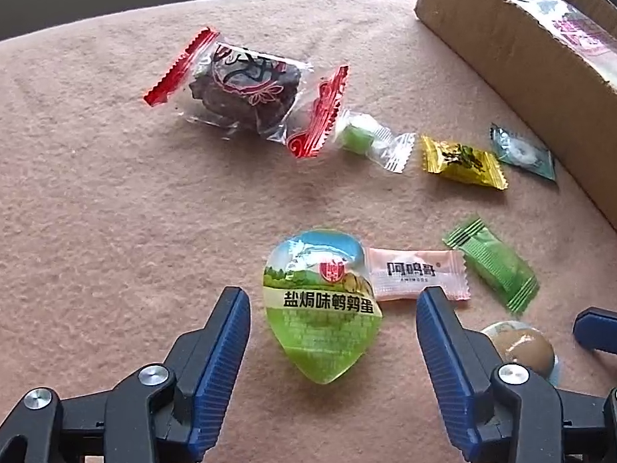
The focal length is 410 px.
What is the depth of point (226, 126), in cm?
17.9
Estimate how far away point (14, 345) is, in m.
0.107
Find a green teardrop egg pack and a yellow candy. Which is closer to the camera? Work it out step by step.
Green teardrop egg pack: at (322, 314), depth ≈ 12.5 cm
Yellow candy: at (461, 165), depth ≈ 18.8 cm
Depths: 12.5 < 18.8
Answer: green teardrop egg pack
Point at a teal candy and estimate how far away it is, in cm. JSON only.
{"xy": [524, 155], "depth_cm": 21.0}
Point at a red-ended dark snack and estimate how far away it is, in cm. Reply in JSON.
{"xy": [242, 82], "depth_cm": 16.8}
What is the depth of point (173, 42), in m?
0.214
